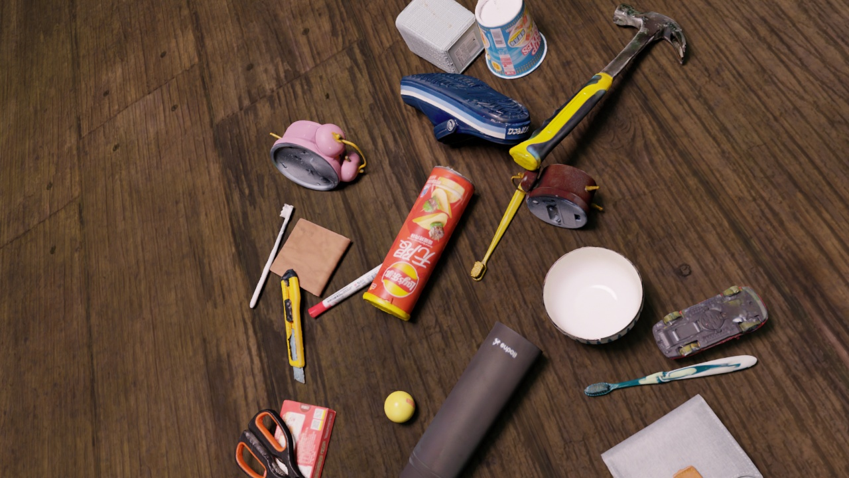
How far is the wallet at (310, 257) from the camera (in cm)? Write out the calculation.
Edge pixels: (333, 231), (301, 288)
Real span parallel to the image plane ≈ 10.2 cm
Apparent span = √((333 − 301)² + (288 − 231)²) = 65 px
Focal length ≈ 610 px
Depth = focal length × real span ÷ apparent span = 610 × 10.2 ÷ 65 = 95.7 cm
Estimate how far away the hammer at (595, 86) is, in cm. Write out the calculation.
Edge pixels: (655, 12), (535, 171)
Real span parallel to the image plane ≈ 27.0 cm
Apparent span = √((655 − 535)² + (171 − 12)²) = 199 px
Depth = focal length × real span ÷ apparent span = 610 × 27.0 ÷ 199 = 82.8 cm
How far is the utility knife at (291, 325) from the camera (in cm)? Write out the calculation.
Edge pixels: (289, 269), (298, 382)
Real span parallel to the image plane ≈ 16.9 cm
Apparent span = √((298 − 289)² + (382 − 269)²) = 113 px
Depth = focal length × real span ÷ apparent span = 610 × 16.9 ÷ 113 = 91.2 cm
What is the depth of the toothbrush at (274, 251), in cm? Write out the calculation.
Edge pixels: (289, 204), (254, 308)
Real span parallel to the image plane ≈ 17.9 cm
Apparent span = √((289 − 254)² + (308 − 204)²) = 110 px
Depth = focal length × real span ÷ apparent span = 610 × 17.9 ÷ 110 = 99.3 cm
